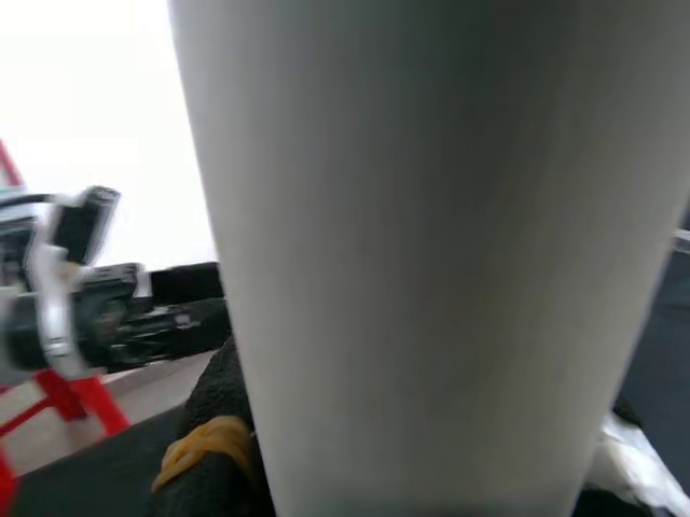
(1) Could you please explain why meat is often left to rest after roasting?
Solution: Resting lets the juices settle and redistribute, so less is lost when the meat is carved.
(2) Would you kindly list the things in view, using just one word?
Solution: Machinery
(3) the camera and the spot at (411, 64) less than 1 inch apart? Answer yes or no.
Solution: No.
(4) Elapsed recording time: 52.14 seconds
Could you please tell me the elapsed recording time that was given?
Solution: The elapsed recording time given was 52.14 seconds.
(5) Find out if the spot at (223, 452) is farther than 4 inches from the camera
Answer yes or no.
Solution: No.
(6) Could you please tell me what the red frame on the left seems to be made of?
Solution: It seems to be made of painted metal or plastic, though the blur makes it hard to be certain.
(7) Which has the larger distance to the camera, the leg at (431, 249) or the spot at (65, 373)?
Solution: spot at (65, 373)
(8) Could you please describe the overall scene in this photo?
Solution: A large, smooth grey surface that narrows toward the bottom fills most of the view, very close to the camera. To the left are some black and silver mechanical parts and a red frame against a very bright background. Dark material and a tan band can be seen near the bottom left, with something whitish at the lower right.
